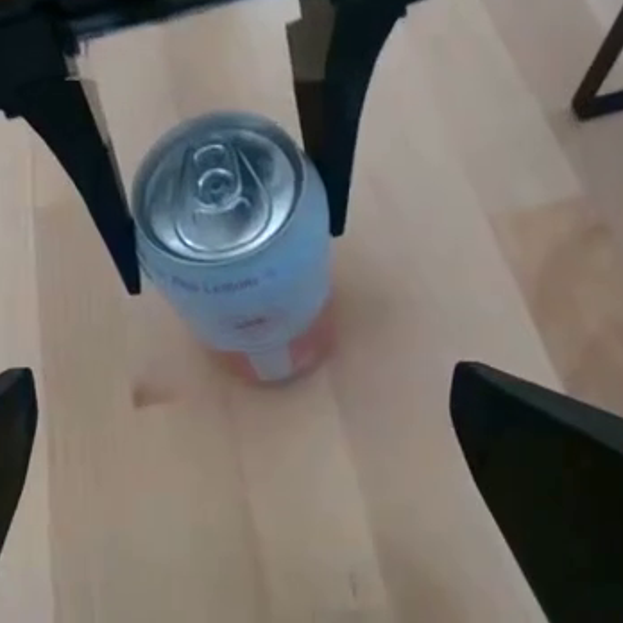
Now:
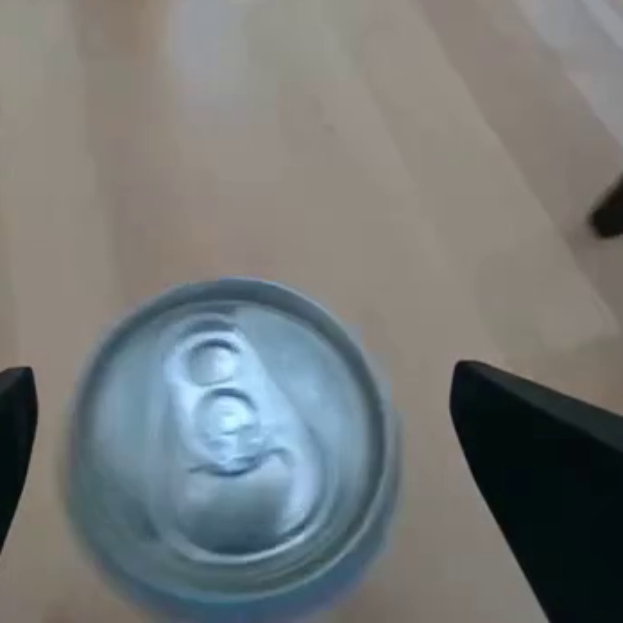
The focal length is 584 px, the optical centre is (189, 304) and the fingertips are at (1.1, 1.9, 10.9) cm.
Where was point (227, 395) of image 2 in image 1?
[217, 173]
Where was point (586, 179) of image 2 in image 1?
[573, 73]
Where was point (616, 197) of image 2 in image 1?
[583, 90]
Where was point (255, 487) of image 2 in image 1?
[230, 219]
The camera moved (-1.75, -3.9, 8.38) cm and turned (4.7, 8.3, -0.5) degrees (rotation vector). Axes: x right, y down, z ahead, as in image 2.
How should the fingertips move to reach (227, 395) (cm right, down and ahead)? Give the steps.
In image 1: (217, 173)
Lens distortion: small
Corrected for the turn = (217, 173) rotated by (-4.7, -8.3, 0.5) degrees = (133, 222)
Shift in y = 222 - 395 = -173 px
Pixels from centre = 222 - 304 = -82 px
Depth = (focal length * move down - pixels from centre * move ahead) / shift = (584 * (-3.9) - (-82) * 8.38) / (-173) = (-2277.6 - (-687.16)) / (-173) = -1590.44 / (-173) = 9.2 cm
Right of the camera = (x - centre x) * depth / focal length = (227 - 189) * 9.2 / 584 = 0.6 cm
Down from the camera = (y - centre y) * depth / focal length = (395 - 304) * 9.2 / 584 = 1.4 cm
Offset = (right, down, depth) - fingertips = (0.6, 1.4, 9.2) - (1.1, 1.9, 10.9) = (-0.5, -0.5, -1.7) cm
Between the fingers? yes
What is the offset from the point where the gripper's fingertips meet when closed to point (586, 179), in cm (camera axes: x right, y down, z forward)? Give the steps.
In image 1: (573, 73)
Lens distortion: small
Corrected for the turn = (573, 73) rotated by (-4.7, -8.3, 0.5) degrees = (455, 145)
Shift in x = 455 - 586 = -131 px
Pixels from centre = 455 - 189 = 266 px
Depth = (focal length * move right - pixels from centre * move ahead) / shift = (584 * (-1.75) - 266 * 8.38) / (-131) = (-1022 - 2229.08) / (-131) = -3251.08 / (-131) = 24.8 cm
Right of the camera: about 17.1 cm
Down from the camera: about -5.3 cm
Offset = (right, down, depth) - fingertips = (17.1, -5.3, 24.8) - (1.1, 1.9, 10.9) = (16.0, -7.2, 13.9) cm
Between the fingers? no
